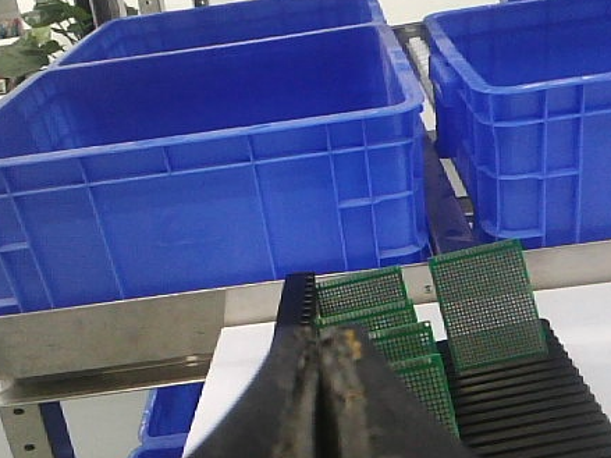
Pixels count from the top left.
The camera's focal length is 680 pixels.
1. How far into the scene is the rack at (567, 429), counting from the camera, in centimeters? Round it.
The estimated depth of the rack at (567, 429) from the camera is 37 cm.
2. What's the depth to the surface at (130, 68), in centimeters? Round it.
Along the camera's viewing axis, the surface at (130, 68) is 82 cm out.
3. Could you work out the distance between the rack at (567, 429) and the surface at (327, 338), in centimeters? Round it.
As the crow flies, the rack at (567, 429) to the surface at (327, 338) is 30 cm.
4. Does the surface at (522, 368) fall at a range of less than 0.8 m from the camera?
Yes
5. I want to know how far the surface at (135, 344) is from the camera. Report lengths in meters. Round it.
The surface at (135, 344) is at a depth of 0.63 m.
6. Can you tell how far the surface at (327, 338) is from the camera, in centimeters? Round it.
Measured from the camera, the surface at (327, 338) is 11 cm away.
